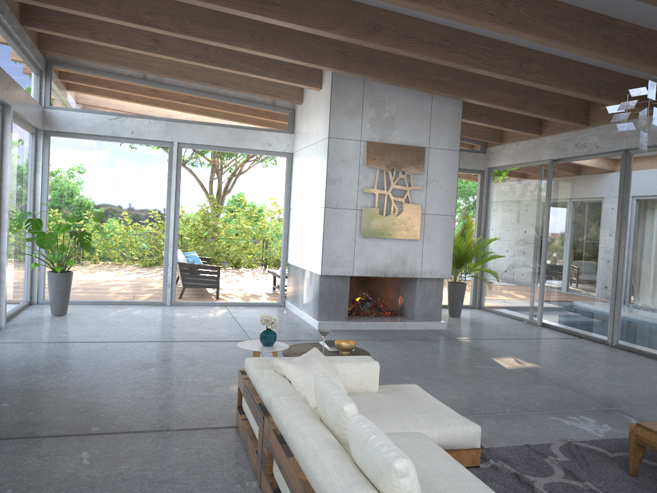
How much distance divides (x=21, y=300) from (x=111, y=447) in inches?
223

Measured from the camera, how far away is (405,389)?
4.18m

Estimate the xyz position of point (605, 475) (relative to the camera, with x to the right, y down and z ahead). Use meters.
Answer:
(1.75, 1.44, 3.58)

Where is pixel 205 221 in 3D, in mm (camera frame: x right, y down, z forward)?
(-2061, -414, 9544)

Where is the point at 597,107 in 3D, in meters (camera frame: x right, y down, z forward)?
(3.89, -2.01, 8.24)

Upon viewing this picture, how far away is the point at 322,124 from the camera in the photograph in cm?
817

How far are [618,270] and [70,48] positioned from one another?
8451 mm

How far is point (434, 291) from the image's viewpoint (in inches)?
339

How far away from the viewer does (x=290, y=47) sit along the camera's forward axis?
7.02 metres

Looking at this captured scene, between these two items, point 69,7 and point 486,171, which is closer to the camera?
point 69,7

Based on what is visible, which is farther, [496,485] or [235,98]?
[235,98]

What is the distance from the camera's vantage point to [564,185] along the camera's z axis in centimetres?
906

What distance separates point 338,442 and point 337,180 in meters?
5.64

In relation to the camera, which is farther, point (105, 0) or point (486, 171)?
point (486, 171)

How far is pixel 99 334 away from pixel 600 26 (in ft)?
21.2

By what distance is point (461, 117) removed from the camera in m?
8.44

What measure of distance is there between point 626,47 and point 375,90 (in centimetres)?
332

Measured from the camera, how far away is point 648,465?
3.78 m

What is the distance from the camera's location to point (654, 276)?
737 centimetres

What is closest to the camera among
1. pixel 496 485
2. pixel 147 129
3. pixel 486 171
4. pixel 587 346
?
pixel 496 485

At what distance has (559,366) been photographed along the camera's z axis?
6537 millimetres

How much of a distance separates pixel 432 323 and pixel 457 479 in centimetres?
587

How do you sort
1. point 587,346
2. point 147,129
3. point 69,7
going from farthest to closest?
point 147,129
point 587,346
point 69,7
